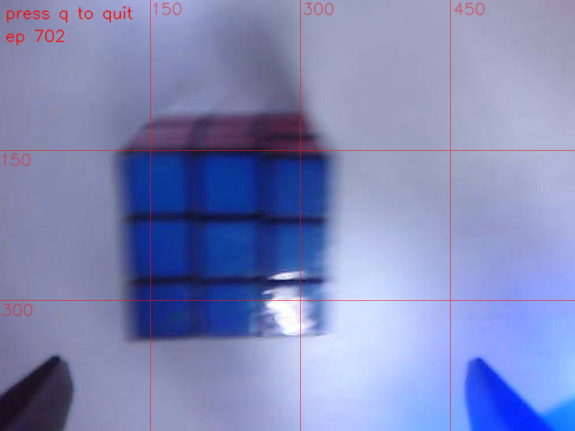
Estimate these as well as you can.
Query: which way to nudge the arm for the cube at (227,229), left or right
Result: left
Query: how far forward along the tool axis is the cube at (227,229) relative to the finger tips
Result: about 5.5 cm
